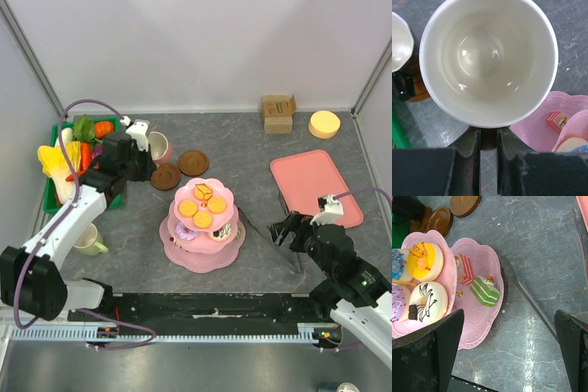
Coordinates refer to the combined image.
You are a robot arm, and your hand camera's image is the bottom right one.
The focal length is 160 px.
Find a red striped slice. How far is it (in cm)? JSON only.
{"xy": [464, 269], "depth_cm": 34.7}
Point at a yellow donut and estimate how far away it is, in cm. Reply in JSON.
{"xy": [425, 261], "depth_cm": 24.8}
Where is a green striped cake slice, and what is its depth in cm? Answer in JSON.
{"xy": [484, 291], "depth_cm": 30.1}
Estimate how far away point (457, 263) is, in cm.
34.6
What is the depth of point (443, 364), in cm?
10.6
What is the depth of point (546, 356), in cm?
26.9
